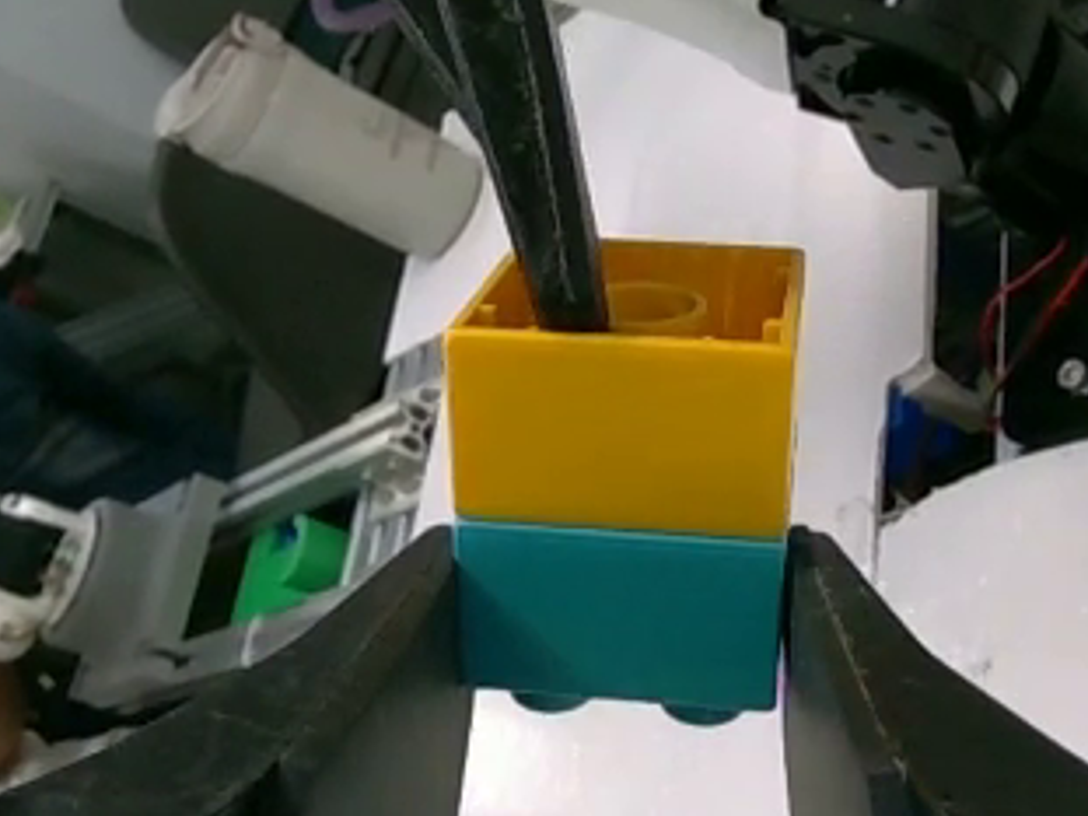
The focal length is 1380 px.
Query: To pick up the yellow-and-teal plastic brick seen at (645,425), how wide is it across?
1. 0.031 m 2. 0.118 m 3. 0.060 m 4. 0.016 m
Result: 1.
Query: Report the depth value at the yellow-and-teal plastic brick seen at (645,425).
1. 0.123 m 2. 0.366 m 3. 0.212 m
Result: 1.
